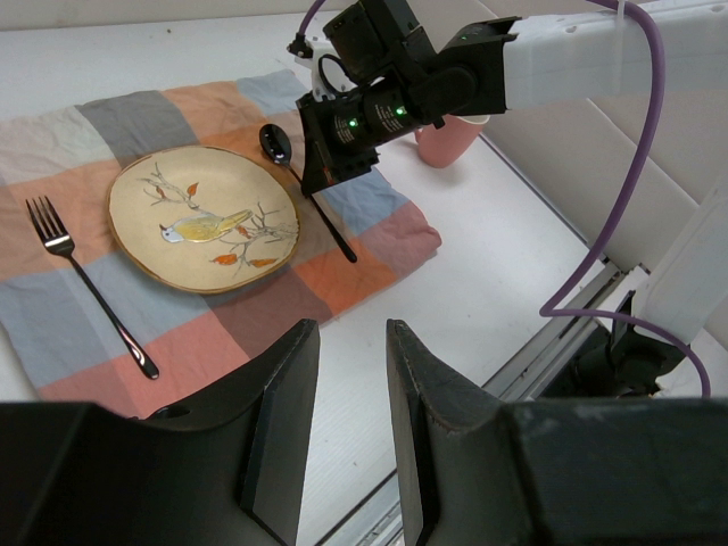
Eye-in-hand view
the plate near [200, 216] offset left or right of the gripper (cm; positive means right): -17.8
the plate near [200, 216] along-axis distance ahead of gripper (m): 0.283
